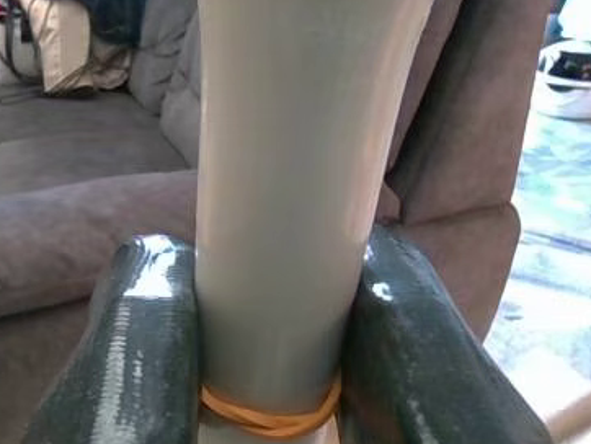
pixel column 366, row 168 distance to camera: 7.2 cm
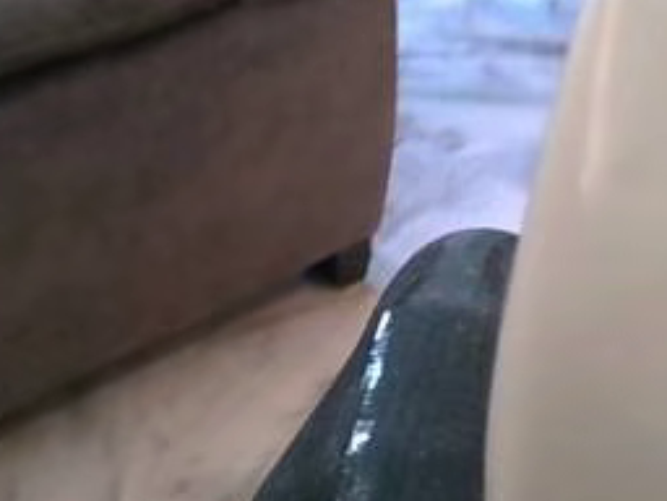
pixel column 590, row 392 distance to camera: 6.5 cm
